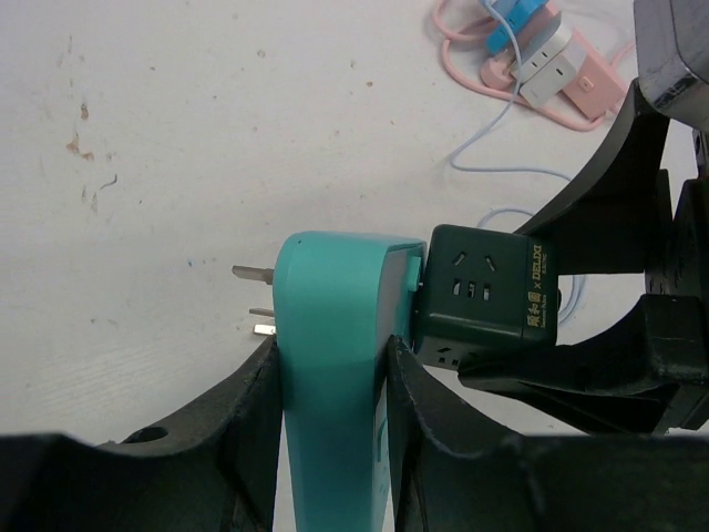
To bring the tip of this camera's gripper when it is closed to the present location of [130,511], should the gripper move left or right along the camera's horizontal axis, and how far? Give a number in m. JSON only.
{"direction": "left", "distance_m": 0.018}

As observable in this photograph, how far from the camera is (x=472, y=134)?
1.470 ft

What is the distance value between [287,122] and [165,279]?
0.18 metres

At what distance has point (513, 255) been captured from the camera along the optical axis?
19.2 centimetres

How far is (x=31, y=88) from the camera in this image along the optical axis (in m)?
0.34

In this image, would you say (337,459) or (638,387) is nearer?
(638,387)

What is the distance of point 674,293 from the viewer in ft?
0.44

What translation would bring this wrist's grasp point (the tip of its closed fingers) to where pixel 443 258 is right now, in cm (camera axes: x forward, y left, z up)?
(4.5, -4.5, 2.9)

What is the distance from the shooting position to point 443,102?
45.0 cm

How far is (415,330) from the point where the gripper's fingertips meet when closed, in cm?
5.1

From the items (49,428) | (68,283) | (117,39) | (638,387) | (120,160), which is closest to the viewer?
(638,387)

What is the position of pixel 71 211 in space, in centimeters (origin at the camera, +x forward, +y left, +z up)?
(32.5, 22.1, 4.4)

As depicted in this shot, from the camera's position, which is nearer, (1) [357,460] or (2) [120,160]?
(1) [357,460]

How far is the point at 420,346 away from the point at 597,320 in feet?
1.02

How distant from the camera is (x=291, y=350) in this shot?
12.6 centimetres

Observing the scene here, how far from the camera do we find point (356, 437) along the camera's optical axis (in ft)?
0.45

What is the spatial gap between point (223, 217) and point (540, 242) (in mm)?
253

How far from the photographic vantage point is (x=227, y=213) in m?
0.36

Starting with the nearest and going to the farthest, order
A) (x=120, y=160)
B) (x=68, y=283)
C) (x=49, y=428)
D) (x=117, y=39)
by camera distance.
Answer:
(x=49, y=428) → (x=68, y=283) → (x=120, y=160) → (x=117, y=39)

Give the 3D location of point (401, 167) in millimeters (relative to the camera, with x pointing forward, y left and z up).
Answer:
(413, -38, 97)

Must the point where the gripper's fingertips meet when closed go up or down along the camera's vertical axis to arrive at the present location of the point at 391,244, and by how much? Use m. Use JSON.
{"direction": "up", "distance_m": 0.032}

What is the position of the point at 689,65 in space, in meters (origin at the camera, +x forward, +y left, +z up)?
(0.086, -0.066, 0.041)

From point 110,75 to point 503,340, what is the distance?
38.2 cm

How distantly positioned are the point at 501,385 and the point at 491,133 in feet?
1.11

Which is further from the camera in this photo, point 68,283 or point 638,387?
point 68,283

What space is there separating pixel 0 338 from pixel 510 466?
0.36m

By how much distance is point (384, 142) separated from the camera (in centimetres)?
41.6
